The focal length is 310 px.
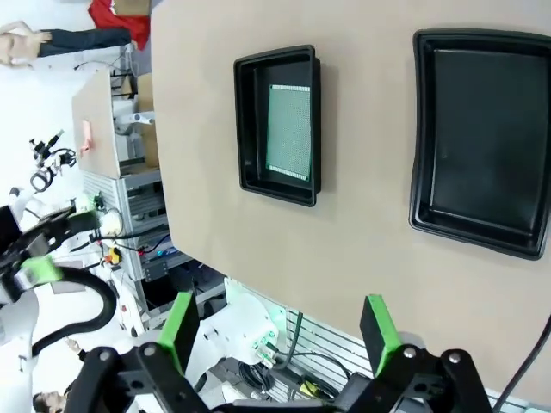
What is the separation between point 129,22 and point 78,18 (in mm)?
699

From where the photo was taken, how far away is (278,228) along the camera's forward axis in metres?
0.460

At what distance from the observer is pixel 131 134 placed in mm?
1984

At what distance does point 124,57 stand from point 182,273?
236.3 cm

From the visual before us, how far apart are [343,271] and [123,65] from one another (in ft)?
10.960

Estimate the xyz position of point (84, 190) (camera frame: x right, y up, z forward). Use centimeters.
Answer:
(-151.5, 18.4, 211.7)

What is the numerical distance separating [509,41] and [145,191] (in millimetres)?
2260

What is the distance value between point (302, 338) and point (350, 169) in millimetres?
502

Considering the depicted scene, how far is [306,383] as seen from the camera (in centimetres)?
70.5

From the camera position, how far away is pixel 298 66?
1.165 ft

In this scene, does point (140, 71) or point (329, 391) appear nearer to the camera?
point (329, 391)

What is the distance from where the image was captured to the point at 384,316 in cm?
11.6

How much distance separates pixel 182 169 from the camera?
617 mm

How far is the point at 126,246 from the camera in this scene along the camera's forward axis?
1.553 meters

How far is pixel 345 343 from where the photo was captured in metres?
0.609

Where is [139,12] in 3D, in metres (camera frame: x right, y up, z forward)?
(-1.183, 1.752, 2.090)

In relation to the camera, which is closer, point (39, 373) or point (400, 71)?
point (400, 71)

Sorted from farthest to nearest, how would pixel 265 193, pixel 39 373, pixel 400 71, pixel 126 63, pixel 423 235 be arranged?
pixel 126 63 > pixel 39 373 > pixel 265 193 > pixel 423 235 > pixel 400 71

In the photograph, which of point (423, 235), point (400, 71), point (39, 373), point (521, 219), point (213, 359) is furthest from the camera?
point (39, 373)

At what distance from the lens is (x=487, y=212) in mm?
247

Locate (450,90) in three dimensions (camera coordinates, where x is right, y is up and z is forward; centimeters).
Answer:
(16.5, 11.6, 24.3)

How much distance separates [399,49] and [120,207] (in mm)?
1554

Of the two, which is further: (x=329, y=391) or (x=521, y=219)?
(x=329, y=391)
